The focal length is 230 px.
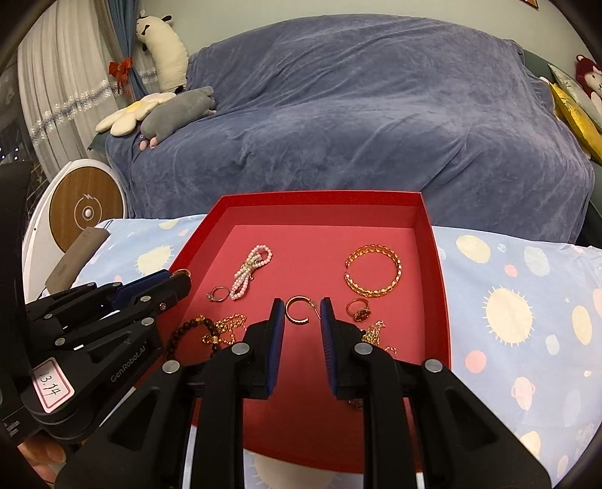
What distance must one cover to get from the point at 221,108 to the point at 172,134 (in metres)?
0.320

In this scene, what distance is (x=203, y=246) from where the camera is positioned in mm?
251

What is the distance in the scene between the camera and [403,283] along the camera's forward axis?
0.657 ft

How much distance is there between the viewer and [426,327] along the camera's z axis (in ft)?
0.522

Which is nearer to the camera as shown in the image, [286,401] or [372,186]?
[286,401]

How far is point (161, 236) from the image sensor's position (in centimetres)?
32.5

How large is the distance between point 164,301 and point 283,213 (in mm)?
182

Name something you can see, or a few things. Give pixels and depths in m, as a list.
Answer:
- red tray (434,265): 0.159 m

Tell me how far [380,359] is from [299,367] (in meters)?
0.114

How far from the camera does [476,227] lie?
0.559 m

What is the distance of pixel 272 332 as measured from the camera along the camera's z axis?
89 millimetres

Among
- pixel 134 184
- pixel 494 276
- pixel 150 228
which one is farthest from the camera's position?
pixel 134 184

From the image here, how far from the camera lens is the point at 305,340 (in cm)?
18.2

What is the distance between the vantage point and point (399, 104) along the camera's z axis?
64.3cm

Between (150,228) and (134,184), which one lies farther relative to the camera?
(134,184)

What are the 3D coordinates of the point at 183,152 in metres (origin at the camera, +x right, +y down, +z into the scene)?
(-0.460, -0.357, 0.766)

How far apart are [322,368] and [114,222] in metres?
0.554

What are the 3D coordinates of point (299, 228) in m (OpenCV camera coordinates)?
(-0.003, -0.018, 0.280)
